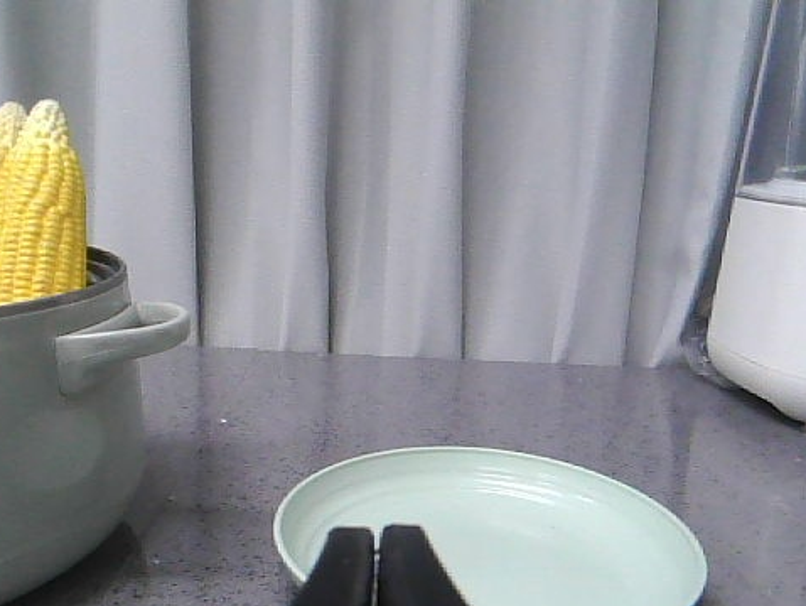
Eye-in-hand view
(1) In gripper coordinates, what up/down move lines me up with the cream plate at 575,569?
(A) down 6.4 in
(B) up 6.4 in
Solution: (A) down 6.4 in
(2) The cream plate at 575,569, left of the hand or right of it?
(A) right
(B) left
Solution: (A) right
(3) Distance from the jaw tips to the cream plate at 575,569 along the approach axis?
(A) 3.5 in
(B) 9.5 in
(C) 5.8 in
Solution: (B) 9.5 in
